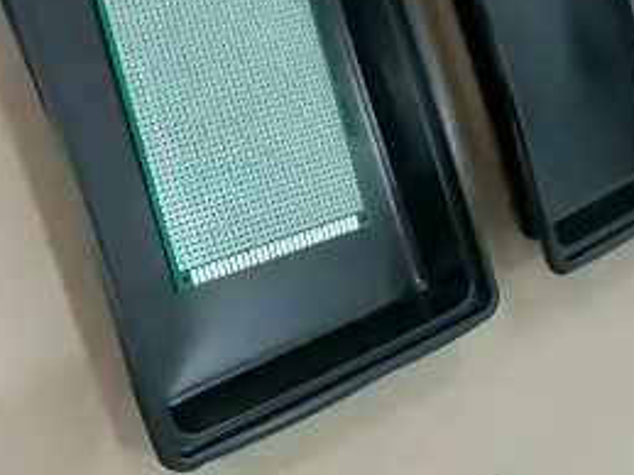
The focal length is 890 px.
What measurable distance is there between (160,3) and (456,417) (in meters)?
0.198

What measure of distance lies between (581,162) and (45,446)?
25.4 centimetres

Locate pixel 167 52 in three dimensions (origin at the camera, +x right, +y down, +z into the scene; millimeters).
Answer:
(-50, -63, 292)

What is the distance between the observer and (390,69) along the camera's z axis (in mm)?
315

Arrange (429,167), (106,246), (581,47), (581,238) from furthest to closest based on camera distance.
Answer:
(581,47)
(581,238)
(429,167)
(106,246)

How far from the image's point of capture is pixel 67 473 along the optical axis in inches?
10.88

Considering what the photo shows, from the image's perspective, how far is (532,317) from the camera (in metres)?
0.372

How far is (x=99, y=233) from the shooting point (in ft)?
0.828

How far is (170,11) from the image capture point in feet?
0.959

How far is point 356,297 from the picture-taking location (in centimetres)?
32.7

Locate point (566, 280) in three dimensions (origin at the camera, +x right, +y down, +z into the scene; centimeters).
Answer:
(11.1, 1.9, 38.2)

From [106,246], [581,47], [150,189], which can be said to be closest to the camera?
[106,246]

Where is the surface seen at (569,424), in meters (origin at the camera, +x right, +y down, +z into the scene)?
(0.114, 0.084, 0.384)

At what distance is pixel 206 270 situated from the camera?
0.979 ft

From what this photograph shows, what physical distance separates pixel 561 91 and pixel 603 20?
4.7 centimetres

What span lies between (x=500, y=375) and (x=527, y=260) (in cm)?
5.0

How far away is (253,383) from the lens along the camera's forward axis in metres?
0.296

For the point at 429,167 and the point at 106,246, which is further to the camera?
the point at 429,167

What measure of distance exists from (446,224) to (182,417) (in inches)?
4.63

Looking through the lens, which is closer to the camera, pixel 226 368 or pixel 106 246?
pixel 106 246

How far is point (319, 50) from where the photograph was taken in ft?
1.051

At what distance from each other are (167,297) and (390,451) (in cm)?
11.1

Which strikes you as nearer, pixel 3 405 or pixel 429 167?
pixel 3 405
